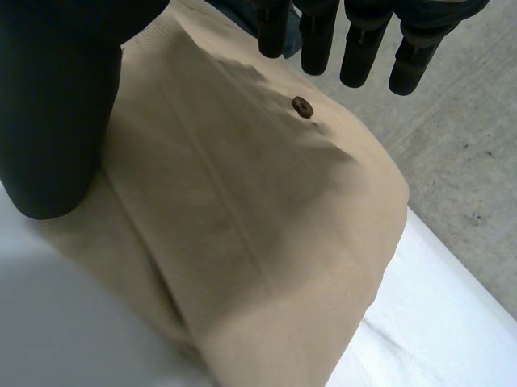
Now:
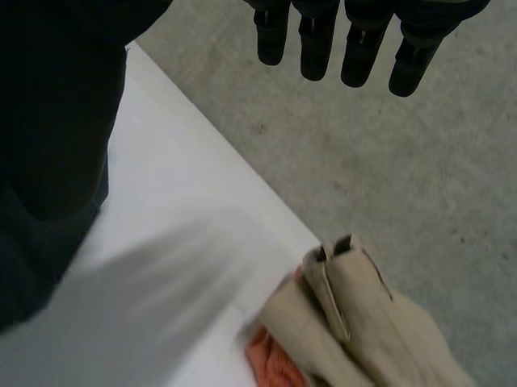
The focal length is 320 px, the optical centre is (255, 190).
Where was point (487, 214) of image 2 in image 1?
out of view
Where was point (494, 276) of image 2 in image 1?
out of view
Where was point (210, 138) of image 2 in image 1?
[422, 227]
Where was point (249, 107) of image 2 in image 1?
[461, 194]
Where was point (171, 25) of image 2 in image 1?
[370, 106]
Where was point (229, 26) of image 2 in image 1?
[439, 107]
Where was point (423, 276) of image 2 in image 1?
out of view
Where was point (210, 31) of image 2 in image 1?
[415, 113]
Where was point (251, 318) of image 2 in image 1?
out of view
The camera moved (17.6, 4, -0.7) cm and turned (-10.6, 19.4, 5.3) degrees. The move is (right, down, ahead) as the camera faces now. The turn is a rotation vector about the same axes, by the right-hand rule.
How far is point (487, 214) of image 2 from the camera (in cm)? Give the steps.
In image 1: out of view, so can't triangulate
Depth ≈ 58.0 cm
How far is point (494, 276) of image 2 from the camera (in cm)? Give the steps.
In image 1: out of view, so can't triangulate
Depth ≈ 59.2 cm
